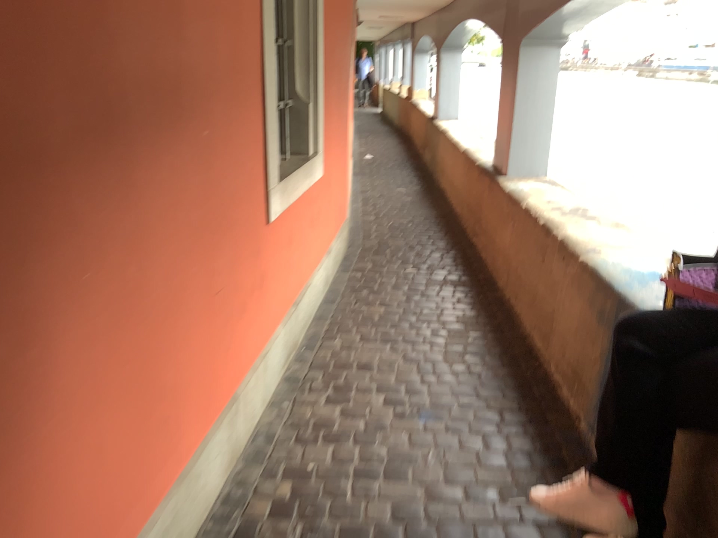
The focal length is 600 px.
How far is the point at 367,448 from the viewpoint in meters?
2.22

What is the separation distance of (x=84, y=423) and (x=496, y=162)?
337cm

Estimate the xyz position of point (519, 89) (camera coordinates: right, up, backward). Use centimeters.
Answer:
(105, 114, -381)

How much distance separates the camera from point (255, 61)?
6.82 feet

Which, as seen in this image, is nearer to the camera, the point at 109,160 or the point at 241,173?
the point at 109,160

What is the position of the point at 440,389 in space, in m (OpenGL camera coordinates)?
(0.38, -0.53, -2.64)

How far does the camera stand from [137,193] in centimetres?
133

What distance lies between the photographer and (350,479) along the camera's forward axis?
2051mm

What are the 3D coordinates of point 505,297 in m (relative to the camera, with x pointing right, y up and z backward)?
(0.89, -0.16, -3.50)

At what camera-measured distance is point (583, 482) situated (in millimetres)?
1489

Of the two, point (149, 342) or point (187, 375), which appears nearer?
point (149, 342)

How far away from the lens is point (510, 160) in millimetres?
3979

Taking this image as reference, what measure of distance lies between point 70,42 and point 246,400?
59.5 inches

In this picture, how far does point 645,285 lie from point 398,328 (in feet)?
4.47

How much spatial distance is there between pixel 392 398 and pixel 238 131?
1.29 metres

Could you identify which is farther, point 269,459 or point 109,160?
point 269,459

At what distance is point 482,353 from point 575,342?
685mm

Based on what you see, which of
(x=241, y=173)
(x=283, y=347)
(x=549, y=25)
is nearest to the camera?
(x=241, y=173)

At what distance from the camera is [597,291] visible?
2.19 m

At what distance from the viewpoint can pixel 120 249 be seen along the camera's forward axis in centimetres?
128

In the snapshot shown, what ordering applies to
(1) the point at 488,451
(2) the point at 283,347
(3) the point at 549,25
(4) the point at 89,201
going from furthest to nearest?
(3) the point at 549,25 → (2) the point at 283,347 → (1) the point at 488,451 → (4) the point at 89,201

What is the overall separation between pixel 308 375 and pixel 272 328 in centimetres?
31

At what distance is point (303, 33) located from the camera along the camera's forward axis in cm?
295
